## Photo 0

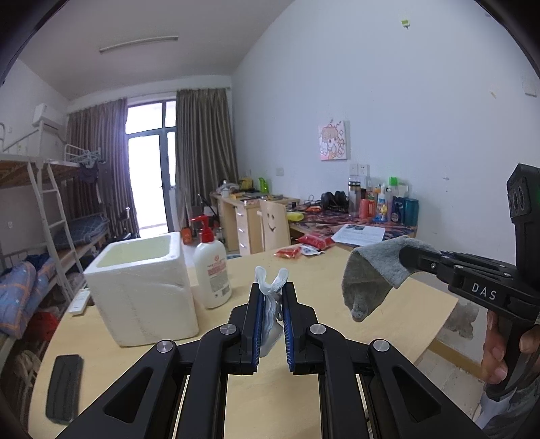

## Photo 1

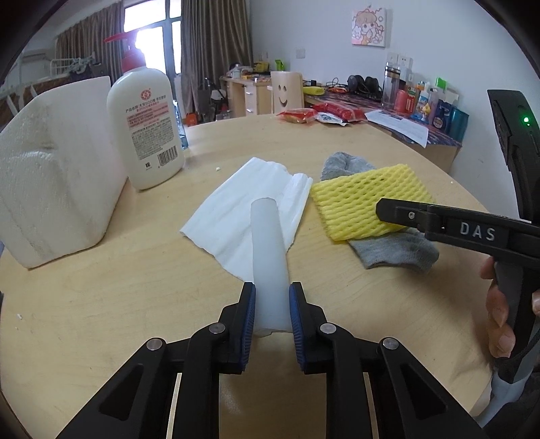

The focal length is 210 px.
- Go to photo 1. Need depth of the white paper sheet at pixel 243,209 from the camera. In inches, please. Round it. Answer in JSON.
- {"result_in": 7}
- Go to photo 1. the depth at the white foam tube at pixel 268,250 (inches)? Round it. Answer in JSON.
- {"result_in": 6}
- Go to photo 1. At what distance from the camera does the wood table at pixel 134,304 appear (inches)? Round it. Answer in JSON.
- {"result_in": 5}
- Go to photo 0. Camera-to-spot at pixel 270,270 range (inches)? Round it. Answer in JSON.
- {"result_in": 23}
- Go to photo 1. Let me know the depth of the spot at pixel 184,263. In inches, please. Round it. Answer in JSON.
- {"result_in": 6}
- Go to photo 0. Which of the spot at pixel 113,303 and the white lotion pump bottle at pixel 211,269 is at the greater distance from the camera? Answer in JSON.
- {"result": "white lotion pump bottle at pixel 211,269"}
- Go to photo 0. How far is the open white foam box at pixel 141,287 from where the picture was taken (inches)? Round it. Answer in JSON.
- {"result_in": 11}
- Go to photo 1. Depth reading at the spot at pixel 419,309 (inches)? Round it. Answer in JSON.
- {"result_in": 5}
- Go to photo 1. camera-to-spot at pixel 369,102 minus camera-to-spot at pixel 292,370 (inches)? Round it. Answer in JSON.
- {"result_in": 25}
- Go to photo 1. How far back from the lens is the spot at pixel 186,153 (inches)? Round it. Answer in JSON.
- {"result_in": 11}
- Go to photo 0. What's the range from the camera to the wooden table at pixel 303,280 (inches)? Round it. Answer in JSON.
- {"result_in": 21}
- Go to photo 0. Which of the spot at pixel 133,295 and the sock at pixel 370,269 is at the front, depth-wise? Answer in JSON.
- {"result": "sock at pixel 370,269"}
